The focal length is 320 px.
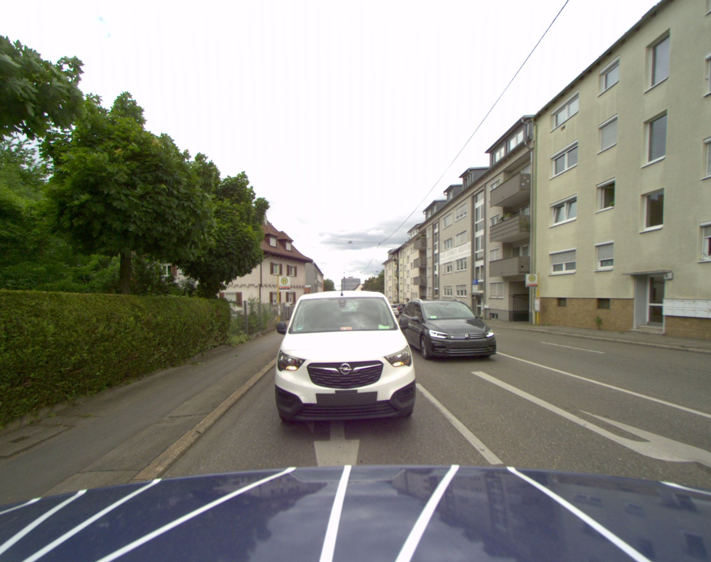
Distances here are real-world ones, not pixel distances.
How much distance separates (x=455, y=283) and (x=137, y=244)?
110ft

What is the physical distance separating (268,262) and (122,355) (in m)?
25.6

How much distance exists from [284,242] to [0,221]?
87.2ft

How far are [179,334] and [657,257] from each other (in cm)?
1754

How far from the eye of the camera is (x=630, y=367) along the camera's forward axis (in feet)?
25.3

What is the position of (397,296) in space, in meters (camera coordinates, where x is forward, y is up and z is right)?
(67.51, -3.50, 8.77)

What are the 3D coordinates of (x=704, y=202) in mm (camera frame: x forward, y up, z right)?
(11775, 2718, 12269)

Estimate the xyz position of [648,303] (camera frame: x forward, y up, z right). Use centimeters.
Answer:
(1397, -100, 1259)

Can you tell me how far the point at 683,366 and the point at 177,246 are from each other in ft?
40.1

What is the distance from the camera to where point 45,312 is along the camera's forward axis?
399 centimetres

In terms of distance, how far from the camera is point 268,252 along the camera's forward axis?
1136 inches

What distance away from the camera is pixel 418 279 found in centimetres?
4828

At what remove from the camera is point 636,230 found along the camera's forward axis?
14.3m

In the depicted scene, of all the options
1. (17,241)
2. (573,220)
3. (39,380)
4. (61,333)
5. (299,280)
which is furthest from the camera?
(299,280)

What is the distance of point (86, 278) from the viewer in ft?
29.7

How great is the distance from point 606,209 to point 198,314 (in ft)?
62.2

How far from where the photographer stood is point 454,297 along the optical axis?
118 feet

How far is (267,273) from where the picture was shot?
29849 mm

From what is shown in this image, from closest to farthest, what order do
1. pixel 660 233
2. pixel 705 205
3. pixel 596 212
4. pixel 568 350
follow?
pixel 568 350, pixel 705 205, pixel 660 233, pixel 596 212

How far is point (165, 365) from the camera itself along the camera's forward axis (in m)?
6.62

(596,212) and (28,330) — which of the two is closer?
(28,330)

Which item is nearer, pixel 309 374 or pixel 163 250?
pixel 309 374

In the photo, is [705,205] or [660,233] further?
[660,233]
